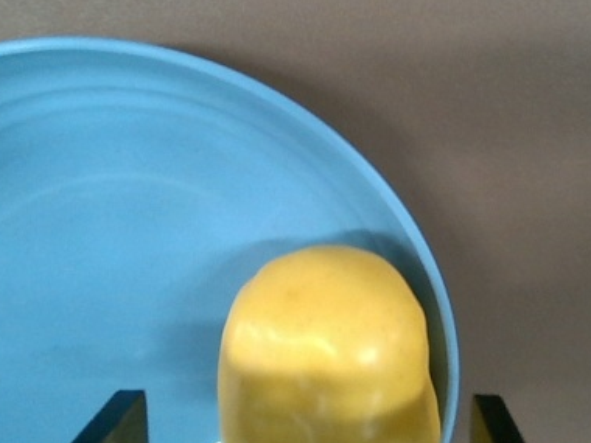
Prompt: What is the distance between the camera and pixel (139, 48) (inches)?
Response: Maybe 5.8 in.

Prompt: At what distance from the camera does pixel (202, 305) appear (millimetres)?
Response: Its depth is about 193 mm.

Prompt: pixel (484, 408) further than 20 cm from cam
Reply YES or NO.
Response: NO.

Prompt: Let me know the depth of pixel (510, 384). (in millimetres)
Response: Its depth is about 198 mm.

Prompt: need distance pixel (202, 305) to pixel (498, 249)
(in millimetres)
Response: Around 94 mm, point to point.

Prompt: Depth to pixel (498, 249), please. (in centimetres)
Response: 18.4 cm or so.

